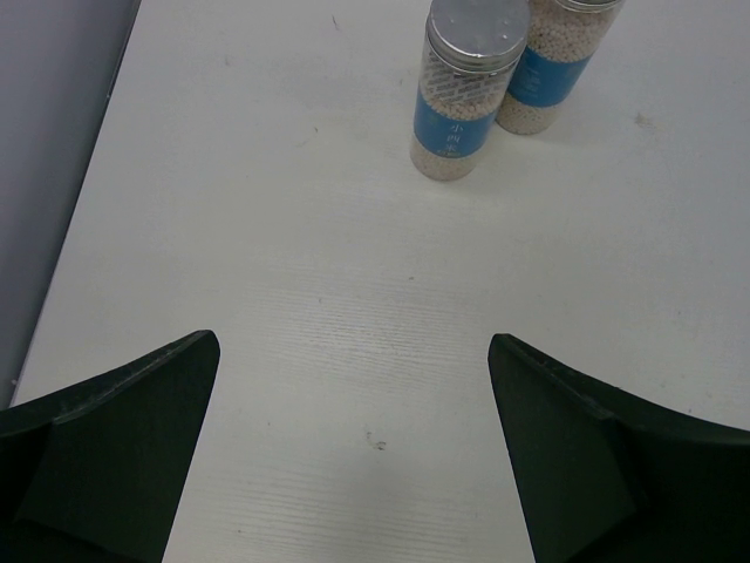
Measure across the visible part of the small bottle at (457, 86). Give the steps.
Actual size ≈ 5.3 cm
Edges: (418, 81), (504, 93)
Apparent size = √((504 − 418)² + (93 − 81)²) = 87 px
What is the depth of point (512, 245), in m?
0.37
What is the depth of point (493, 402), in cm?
33.8
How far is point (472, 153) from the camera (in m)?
0.34
